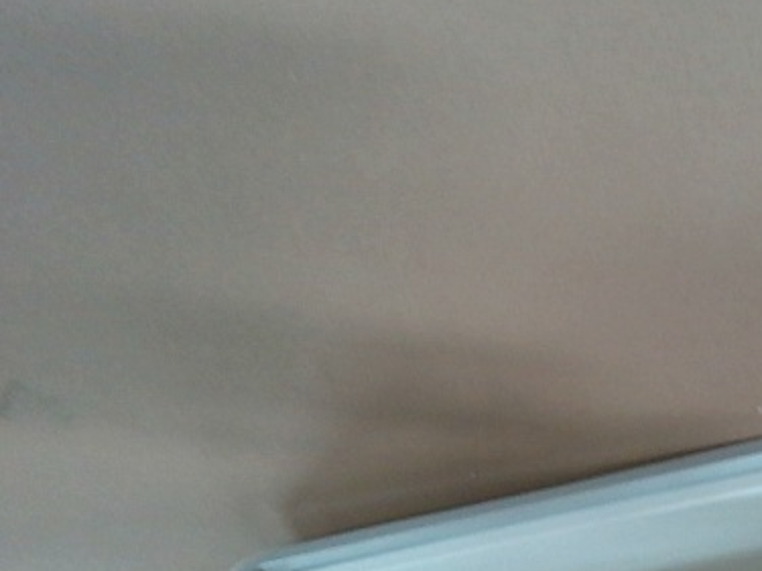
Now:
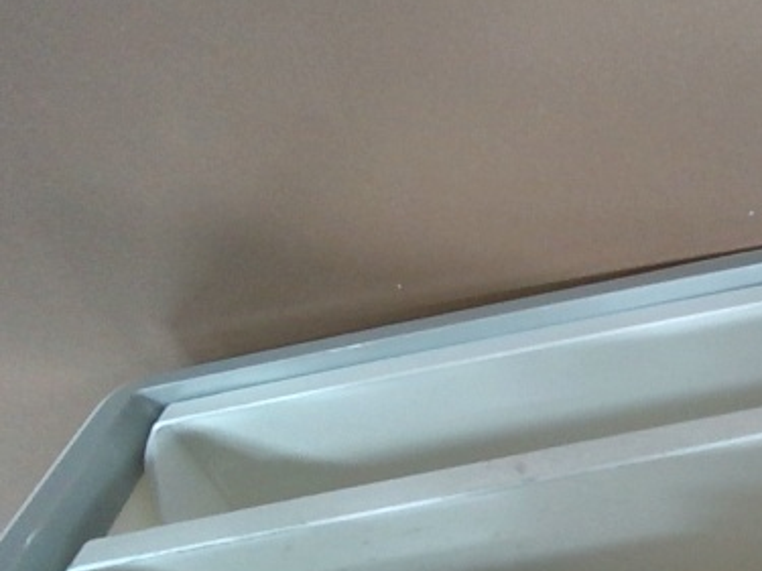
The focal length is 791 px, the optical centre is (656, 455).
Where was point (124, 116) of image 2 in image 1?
[270, 357]
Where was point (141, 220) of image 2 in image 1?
[271, 430]
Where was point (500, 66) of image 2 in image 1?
[561, 311]
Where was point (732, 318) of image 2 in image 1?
[749, 497]
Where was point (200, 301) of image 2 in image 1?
[310, 490]
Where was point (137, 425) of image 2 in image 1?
out of view
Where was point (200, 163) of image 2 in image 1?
[322, 388]
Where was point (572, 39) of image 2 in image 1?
[617, 291]
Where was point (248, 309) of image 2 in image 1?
[349, 495]
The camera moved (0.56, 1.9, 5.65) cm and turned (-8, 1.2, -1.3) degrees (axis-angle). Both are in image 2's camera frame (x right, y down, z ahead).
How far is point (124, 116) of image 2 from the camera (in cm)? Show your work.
In image 1: (270, 357)
Lens distortion: small
With the camera's turn undone = (270, 357) rotated by (8, -1.2, 1.3) degrees = (241, 231)
Shift in x = 241 − 124 = 117 px
Pixels from centre = 241 − 656 = -415 px
Depth = (focal length × move right − pixels from centre × move ahead) / shift = (791 × 0.56 − (-415) × 5.65) / 117 = (442.96 − (-2344.75)) / 117 = 2787.71 / 117 = 23.8 cm
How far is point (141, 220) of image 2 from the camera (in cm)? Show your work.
In image 1: (271, 430)
Lens distortion: small
With the camera's turn undone = (271, 430) rotated by (8, -1.2, 1.3) degrees = (246, 308)
Shift in x = 246 − 141 = 105 px
Pixels from centre = 246 − 656 = -410 px
Depth = (focal length × move right − pixels from centre × move ahead) / shift = (791 × 0.56 − (-410) × 5.65) / 105 = (442.96 − (-2316.5)) / 105 = 2759.46 / 105 = 26.3 cm
